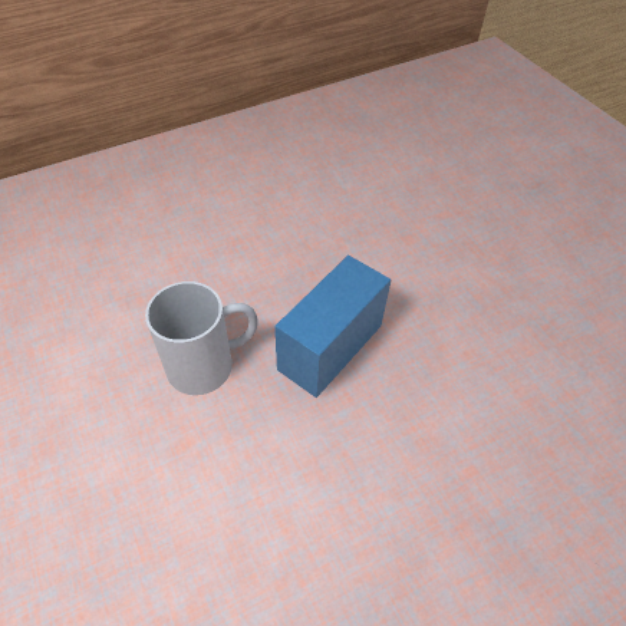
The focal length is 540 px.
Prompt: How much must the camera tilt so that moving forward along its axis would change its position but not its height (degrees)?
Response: About 53 degrees

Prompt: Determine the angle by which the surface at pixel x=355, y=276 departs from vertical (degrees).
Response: About 90 degrees

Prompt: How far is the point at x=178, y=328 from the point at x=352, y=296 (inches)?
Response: About 8.0 inches

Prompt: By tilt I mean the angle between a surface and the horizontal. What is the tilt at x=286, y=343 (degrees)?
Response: About 89 degrees

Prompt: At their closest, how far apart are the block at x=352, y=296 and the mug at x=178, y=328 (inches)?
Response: About 1.3 inches

